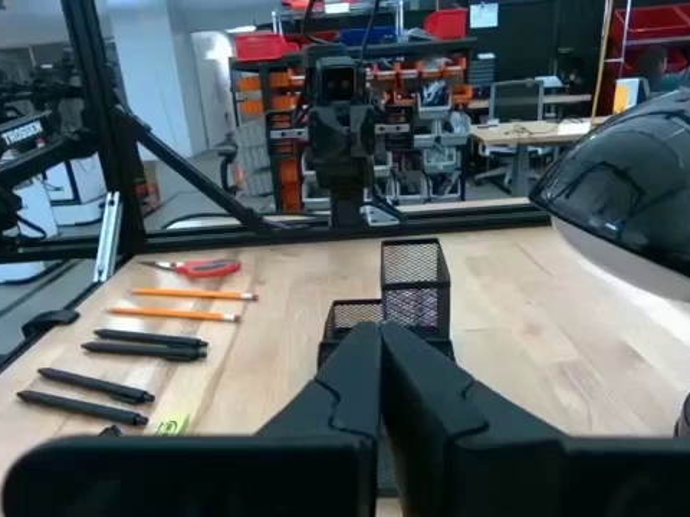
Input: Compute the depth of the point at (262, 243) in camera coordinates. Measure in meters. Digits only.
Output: 0.759
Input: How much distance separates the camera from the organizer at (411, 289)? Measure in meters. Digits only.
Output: 0.362
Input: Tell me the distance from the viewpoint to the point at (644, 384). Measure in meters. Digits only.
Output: 0.384
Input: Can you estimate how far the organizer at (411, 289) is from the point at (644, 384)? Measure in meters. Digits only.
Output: 0.209
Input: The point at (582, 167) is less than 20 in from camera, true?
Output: Yep
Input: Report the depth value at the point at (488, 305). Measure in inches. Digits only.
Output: 20.6
